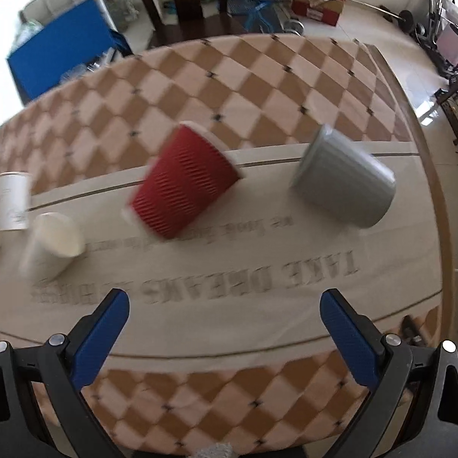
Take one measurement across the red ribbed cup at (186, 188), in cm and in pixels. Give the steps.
Actual size ~ 7.3 cm
Opposite edges: (153, 161), (209, 207)
Size in the image = sqrt((209 - 153)**2 + (207 - 161)**2) = 72 px
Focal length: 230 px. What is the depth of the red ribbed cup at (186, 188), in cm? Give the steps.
Depth = focal length * actual size / size in the image = 230 * 7.3 / 72 = 23.3 cm
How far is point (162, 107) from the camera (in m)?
0.308
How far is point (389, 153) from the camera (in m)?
0.278
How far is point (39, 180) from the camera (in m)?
0.308
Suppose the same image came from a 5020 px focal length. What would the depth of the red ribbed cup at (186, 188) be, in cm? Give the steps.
Depth = focal length * actual size / size in the image = 5020 * 7.3 / 72 = 509.0 cm
